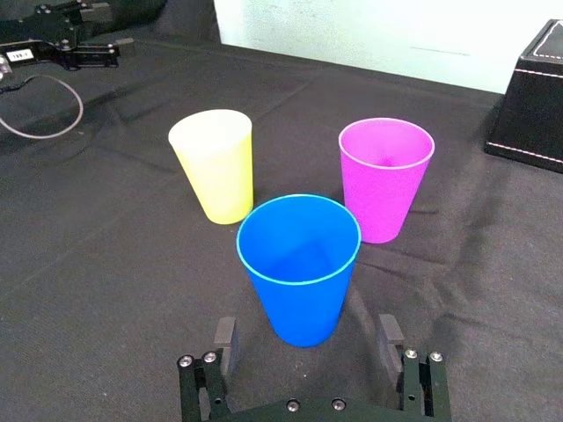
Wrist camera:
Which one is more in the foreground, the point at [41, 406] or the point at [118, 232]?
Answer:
point at [41, 406]
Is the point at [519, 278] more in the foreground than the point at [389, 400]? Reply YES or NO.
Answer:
NO
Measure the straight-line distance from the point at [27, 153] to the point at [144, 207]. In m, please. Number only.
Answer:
0.220
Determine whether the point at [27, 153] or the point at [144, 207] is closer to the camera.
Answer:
point at [144, 207]
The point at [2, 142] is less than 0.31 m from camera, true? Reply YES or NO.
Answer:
NO
